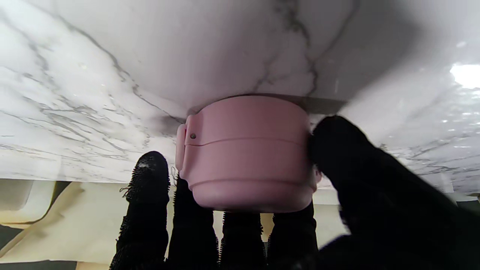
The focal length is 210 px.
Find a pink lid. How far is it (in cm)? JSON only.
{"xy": [245, 149], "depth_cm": 7.7}
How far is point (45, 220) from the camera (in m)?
0.366
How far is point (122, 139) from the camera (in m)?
0.146
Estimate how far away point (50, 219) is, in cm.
36.9
